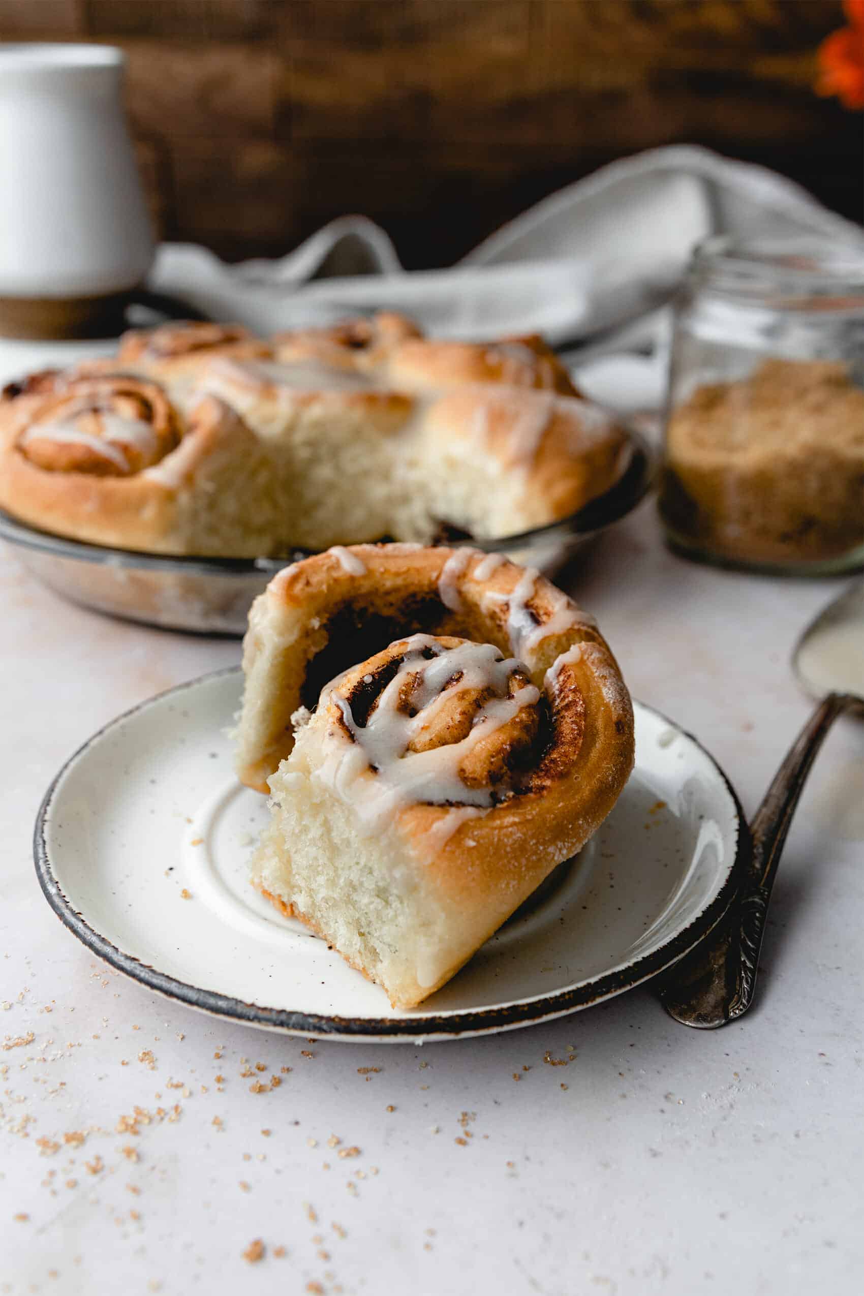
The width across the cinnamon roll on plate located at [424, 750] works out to 0.081 m.
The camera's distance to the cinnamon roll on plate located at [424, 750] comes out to 0.397 m.
